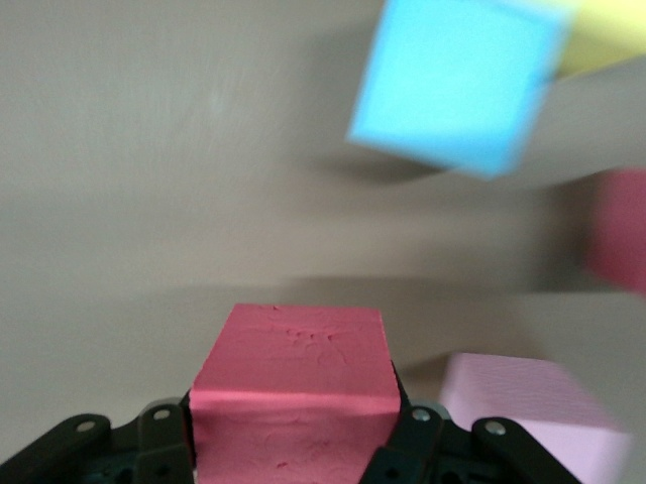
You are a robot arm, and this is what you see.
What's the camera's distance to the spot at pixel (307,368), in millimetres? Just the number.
126
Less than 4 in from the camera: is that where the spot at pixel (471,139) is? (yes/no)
no
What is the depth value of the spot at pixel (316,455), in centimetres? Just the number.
11.9
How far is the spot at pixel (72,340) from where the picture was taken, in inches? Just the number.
9.3
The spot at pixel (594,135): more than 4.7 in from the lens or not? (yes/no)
yes
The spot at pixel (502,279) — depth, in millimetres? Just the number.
228
